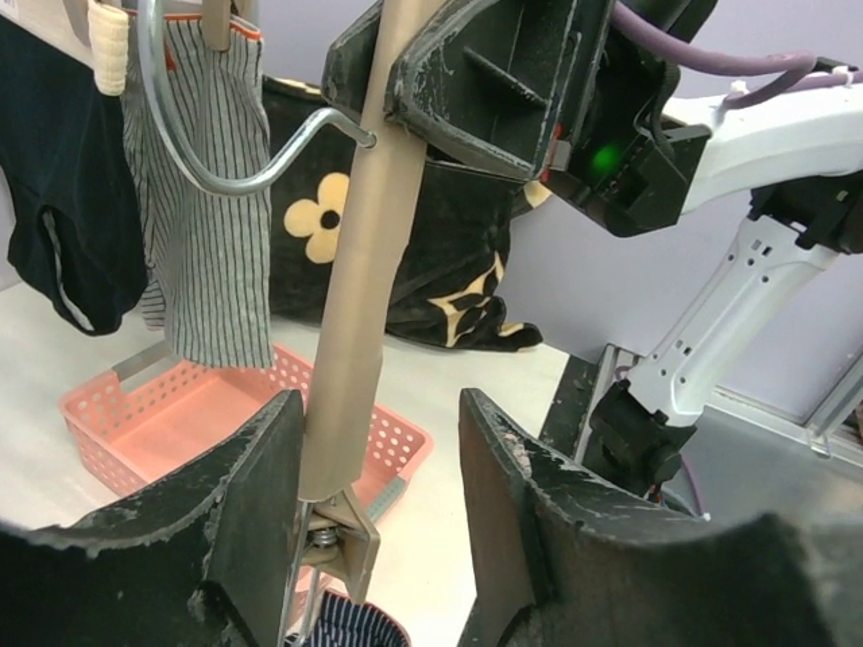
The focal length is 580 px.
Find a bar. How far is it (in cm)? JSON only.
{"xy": [360, 270], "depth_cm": 14.7}
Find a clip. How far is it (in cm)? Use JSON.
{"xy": [343, 539], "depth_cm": 16.8}
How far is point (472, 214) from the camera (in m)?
0.752
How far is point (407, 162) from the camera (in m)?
0.149
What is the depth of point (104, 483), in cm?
55.4
